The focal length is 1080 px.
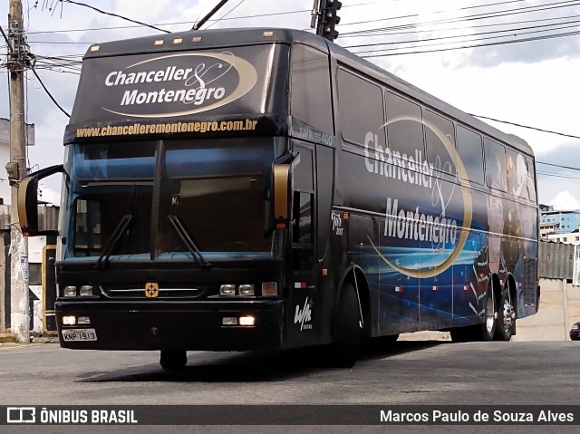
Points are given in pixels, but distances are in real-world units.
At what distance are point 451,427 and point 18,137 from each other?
17965 millimetres

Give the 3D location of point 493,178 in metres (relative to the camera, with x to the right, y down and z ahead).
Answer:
(4.03, -0.75, 21.34)

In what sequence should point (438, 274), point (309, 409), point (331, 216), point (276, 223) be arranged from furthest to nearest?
point (438, 274) → point (331, 216) → point (276, 223) → point (309, 409)

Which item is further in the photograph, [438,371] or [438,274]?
[438,274]

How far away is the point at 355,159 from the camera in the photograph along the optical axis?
13.8m

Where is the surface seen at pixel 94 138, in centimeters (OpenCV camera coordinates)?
(-219, -89, 1210)

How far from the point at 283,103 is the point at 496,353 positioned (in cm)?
640

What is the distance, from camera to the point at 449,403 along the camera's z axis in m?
9.49

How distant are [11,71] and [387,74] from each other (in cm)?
1219

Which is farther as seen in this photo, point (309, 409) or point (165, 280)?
point (165, 280)

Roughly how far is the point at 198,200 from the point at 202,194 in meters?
0.08

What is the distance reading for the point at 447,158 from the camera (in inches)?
717

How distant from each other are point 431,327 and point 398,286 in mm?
1999

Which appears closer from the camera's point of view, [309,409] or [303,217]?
[309,409]

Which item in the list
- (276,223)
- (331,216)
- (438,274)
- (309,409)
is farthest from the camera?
(438,274)

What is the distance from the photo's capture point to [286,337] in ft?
37.9

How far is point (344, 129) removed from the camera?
1354 cm

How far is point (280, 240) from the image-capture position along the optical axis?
11.5 metres

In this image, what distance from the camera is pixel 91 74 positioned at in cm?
1260

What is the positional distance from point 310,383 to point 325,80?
149 inches

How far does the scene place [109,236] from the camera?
38.9 feet

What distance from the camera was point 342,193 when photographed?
43.7 feet

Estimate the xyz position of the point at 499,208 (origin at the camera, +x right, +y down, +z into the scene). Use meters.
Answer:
(4.22, -0.16, 21.67)
